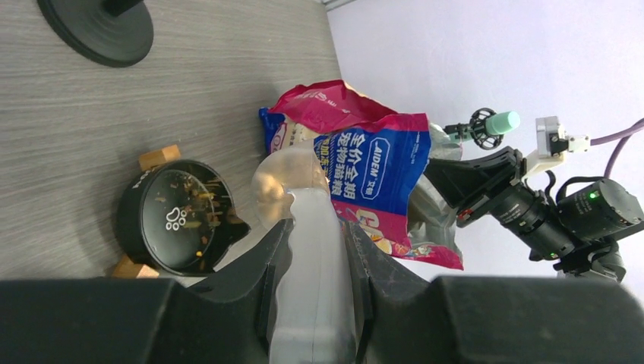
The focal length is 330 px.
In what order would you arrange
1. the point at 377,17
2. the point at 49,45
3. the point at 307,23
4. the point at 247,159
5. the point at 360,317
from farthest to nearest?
the point at 377,17 > the point at 307,23 > the point at 247,159 > the point at 49,45 > the point at 360,317

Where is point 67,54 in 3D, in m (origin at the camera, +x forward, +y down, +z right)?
(0.318, -0.126, -0.249)

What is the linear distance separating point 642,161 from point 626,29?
302 millimetres

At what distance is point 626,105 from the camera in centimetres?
73.2

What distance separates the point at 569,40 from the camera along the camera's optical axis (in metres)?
0.742

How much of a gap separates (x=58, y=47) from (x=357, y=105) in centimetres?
35.4

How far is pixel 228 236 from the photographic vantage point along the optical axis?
406 millimetres

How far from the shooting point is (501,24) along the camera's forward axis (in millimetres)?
787

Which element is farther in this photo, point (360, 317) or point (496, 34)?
point (496, 34)

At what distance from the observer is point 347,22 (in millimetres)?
939

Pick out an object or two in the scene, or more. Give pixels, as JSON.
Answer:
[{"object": "scoop", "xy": [292, 182]}]

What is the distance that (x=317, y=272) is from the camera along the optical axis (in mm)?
114

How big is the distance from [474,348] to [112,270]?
38.1 centimetres

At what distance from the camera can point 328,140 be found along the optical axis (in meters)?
0.450

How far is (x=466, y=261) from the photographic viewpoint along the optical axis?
0.982 meters

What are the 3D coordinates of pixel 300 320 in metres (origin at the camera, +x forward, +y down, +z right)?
(0.096, 0.040, -0.006)

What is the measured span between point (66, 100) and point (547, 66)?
0.928 meters

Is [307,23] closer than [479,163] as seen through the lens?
No
